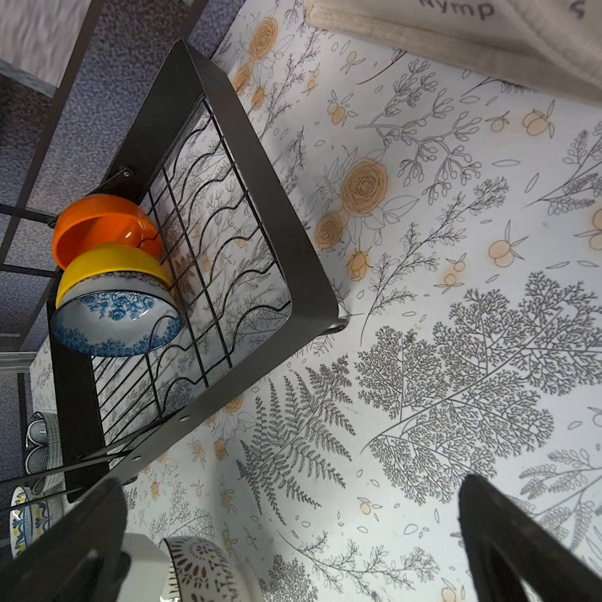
If the camera had to face away from the yellow bowl at column 109, row 258, which way would it rotate, right or left?

right

If this photo were mirrored left to right, would the yellow bowl at column 109, row 258 end up on the left half?

no

